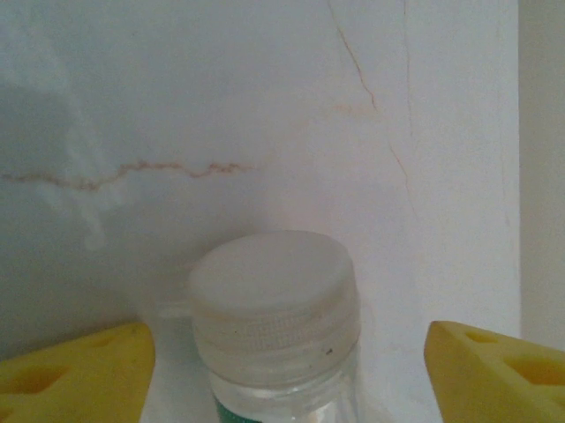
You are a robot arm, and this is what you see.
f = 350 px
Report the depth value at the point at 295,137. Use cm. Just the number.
11.6

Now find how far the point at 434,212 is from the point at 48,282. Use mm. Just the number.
171

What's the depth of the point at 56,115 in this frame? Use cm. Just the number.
7.4

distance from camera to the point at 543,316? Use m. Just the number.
0.322

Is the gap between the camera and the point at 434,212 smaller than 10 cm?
No.

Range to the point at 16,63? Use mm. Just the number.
69

